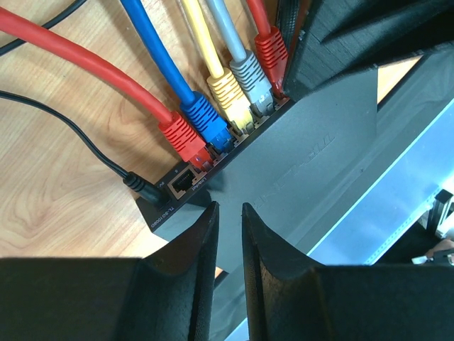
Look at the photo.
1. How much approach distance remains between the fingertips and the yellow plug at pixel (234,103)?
28 millimetres along the approach axis.
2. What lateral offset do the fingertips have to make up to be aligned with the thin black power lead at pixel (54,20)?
Something like 56 millimetres to the left.
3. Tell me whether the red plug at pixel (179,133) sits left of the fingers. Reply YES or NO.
YES
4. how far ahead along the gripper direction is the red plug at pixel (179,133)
Roughly 11 millimetres.
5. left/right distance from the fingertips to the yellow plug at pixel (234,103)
Roughly 2 millimetres to the right for the yellow plug at pixel (234,103).
